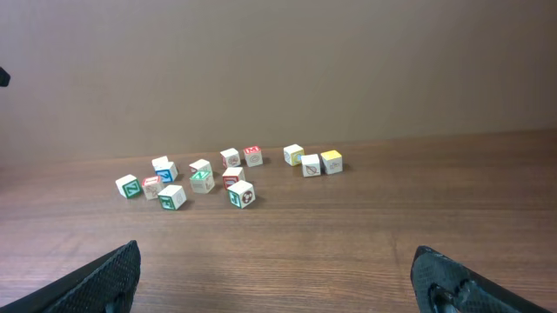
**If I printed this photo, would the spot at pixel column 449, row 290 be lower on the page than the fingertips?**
yes

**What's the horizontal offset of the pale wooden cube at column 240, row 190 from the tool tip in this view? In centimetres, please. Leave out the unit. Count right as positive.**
-5.7

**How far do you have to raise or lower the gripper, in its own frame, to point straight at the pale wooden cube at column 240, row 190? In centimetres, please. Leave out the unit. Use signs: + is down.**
16.2

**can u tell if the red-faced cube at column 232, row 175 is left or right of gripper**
left

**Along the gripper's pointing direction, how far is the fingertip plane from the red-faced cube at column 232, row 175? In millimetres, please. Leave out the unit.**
358

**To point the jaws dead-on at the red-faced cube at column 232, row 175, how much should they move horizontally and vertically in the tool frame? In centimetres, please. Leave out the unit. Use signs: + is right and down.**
(-7.7, 16.2)

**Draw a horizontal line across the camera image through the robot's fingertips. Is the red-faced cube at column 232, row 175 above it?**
yes

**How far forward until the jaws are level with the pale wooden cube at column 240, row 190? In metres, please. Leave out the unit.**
0.307

